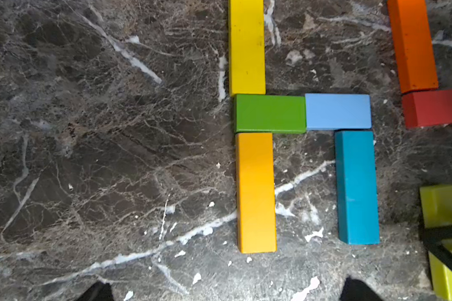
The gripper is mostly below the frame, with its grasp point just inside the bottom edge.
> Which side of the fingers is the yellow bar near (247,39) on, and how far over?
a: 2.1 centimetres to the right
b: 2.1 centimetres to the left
a
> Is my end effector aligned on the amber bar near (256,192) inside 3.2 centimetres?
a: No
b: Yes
a
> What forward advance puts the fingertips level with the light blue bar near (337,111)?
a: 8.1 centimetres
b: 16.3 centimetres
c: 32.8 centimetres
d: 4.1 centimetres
b
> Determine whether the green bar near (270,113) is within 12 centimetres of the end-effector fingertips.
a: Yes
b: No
b
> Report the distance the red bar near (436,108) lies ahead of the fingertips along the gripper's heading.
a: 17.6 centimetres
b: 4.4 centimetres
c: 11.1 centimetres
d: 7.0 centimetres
a
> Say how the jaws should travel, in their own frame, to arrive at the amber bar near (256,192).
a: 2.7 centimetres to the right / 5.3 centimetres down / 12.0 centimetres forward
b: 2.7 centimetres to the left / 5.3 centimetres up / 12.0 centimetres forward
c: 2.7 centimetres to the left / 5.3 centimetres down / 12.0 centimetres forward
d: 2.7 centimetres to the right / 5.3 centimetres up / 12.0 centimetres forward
a
